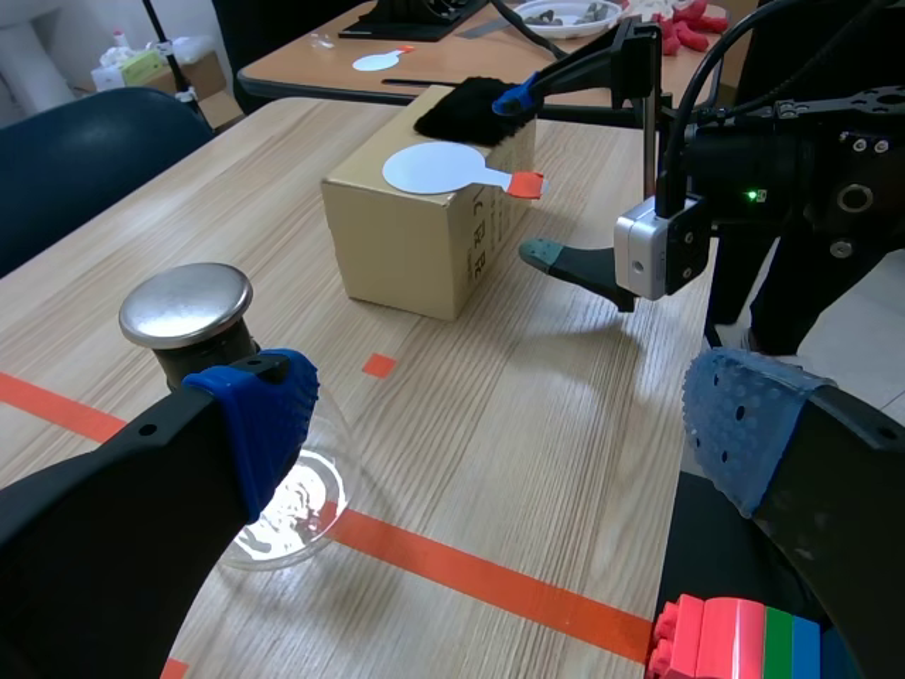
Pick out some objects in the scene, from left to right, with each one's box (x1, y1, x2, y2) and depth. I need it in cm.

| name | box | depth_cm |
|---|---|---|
| dark blue chair | [0, 88, 214, 277] | 58.4 |
| cardboard box | [141, 52, 228, 100] | 207.1 |
| clear glass jar | [221, 386, 361, 570] | 30.5 |
| cardboard box | [322, 86, 536, 320] | 37.7 |
| black brush | [414, 76, 540, 147] | 39.9 |
| colorful toy block | [645, 594, 820, 679] | 21.3 |

